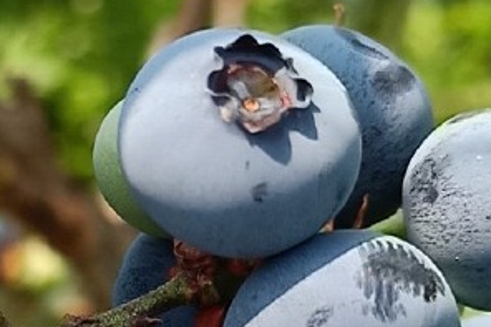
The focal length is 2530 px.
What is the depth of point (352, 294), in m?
0.15
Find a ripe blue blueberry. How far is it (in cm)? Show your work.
Location: (238, 141)
Edge pixels: (125, 103), (352, 181)
Size in the image = √((352 − 125)² + (181 − 103)²) = 240 px
True size ≈ 1.5 cm
Depth = focal length × true size / size in the image = 2530 × 1.5 / 240 = 15.8 cm
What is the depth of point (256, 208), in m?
0.15
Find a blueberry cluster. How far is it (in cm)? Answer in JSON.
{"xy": [309, 271], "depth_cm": 15.6}
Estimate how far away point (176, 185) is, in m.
0.15
